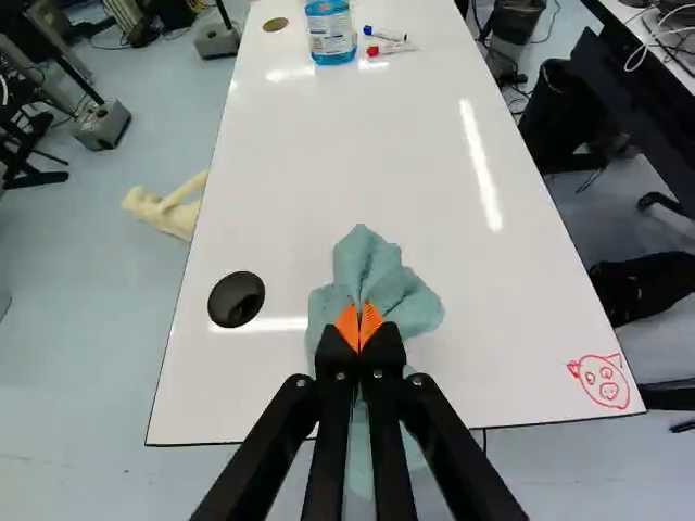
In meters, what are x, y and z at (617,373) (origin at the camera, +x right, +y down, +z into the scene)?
(0.303, 0.121, 0.295)

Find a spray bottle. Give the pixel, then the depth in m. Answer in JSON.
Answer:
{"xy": [331, 30], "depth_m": 0.552}

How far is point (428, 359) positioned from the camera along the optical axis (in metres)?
0.31

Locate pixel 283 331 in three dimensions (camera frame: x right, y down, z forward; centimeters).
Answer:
(-9.8, 8.0, 34.2)

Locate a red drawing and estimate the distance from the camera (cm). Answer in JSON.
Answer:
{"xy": [605, 382], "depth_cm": 29.2}

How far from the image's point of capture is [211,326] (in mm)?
351

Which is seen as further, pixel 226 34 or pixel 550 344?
pixel 226 34

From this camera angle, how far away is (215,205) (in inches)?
17.63

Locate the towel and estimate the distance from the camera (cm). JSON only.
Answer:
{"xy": [375, 269], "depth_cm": 20.3}

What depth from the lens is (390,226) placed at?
1.324 feet

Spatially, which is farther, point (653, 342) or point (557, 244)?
point (653, 342)

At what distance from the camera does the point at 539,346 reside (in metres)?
0.31

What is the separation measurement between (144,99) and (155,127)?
1.477 feet

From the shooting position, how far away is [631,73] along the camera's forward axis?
61.1 centimetres

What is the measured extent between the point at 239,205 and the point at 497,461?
1120 millimetres

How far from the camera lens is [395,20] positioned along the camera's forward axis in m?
0.67

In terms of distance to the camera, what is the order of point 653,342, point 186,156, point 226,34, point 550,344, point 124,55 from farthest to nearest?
point 124,55, point 226,34, point 186,156, point 653,342, point 550,344

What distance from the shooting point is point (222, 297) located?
368 mm

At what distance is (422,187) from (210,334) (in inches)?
15.32

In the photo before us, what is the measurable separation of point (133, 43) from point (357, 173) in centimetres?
357.0
